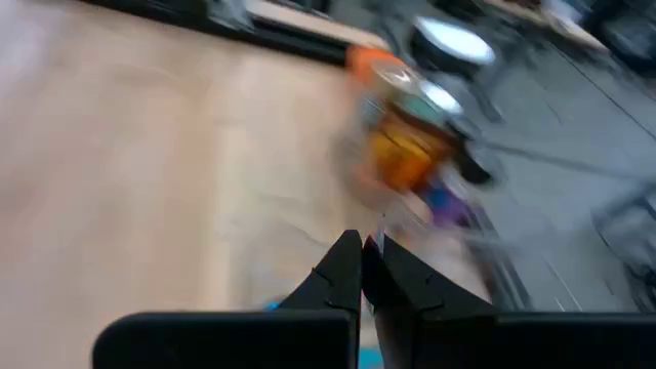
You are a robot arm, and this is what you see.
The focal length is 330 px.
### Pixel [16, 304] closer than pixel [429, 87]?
Yes.

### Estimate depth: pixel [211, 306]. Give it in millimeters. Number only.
260

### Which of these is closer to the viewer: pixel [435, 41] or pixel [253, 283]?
pixel [253, 283]

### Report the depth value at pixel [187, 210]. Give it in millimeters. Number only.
304

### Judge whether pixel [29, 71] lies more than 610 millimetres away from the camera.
No.

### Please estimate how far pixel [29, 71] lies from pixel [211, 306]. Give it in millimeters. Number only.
316

